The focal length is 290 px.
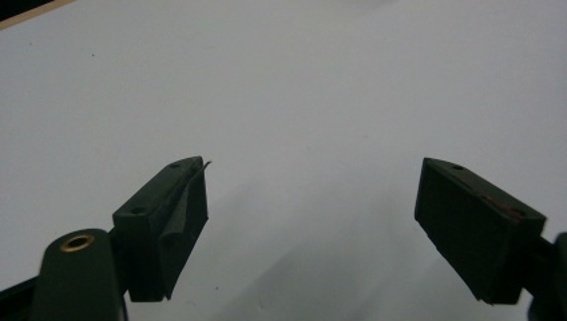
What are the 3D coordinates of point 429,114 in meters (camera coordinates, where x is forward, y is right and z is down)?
(0.171, 0.086, -0.027)

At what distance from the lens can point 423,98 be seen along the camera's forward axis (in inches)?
7.04

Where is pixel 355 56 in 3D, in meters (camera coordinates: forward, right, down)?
(0.210, 0.052, -0.075)

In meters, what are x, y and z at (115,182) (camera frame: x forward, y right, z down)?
(0.166, -0.097, 0.013)

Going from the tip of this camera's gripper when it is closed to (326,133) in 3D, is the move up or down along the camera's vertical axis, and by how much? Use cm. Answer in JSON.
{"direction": "up", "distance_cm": 2.4}

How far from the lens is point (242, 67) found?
217mm

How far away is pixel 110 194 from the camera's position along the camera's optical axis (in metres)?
0.16

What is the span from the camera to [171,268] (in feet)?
0.24

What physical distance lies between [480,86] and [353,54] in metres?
0.09

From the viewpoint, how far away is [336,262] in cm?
12.7

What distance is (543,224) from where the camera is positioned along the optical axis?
64 mm

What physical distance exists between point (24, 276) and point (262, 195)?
0.395 ft

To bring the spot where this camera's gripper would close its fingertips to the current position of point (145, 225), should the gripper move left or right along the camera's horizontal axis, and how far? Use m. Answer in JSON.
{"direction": "left", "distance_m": 0.041}

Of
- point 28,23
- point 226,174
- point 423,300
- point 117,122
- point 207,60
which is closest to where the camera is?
point 423,300

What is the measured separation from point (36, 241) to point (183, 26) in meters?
0.20

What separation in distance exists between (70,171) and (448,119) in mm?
228

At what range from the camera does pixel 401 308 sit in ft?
0.38

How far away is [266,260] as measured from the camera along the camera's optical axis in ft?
0.43

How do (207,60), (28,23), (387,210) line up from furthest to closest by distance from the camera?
(28,23), (207,60), (387,210)

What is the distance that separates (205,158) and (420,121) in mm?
127

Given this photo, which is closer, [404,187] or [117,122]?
[404,187]

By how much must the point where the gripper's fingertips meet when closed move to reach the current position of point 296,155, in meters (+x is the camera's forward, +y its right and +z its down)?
(0.050, -0.003, -0.010)

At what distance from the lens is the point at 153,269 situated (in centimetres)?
6.9

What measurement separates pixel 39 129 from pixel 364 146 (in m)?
0.22

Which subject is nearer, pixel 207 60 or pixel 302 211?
pixel 302 211

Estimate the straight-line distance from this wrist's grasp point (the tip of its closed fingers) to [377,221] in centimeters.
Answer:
4.7

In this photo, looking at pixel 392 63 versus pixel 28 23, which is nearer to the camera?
pixel 392 63
